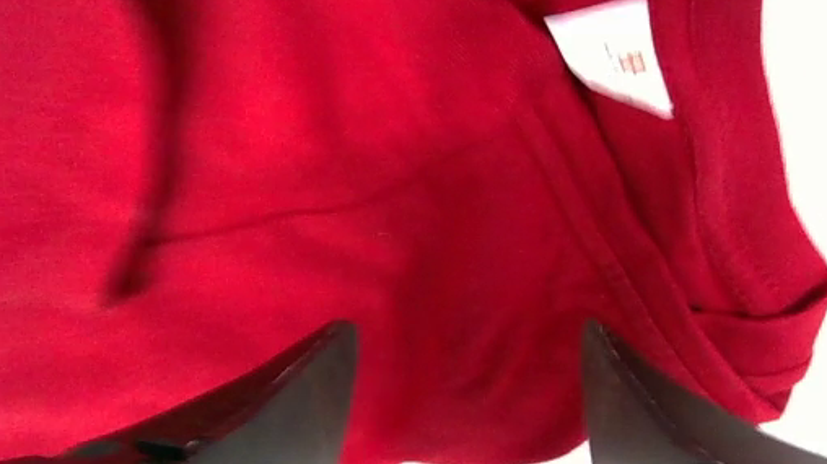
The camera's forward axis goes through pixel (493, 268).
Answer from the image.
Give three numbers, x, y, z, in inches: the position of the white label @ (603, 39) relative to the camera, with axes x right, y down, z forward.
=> (1.0, -2.0, 5.7)
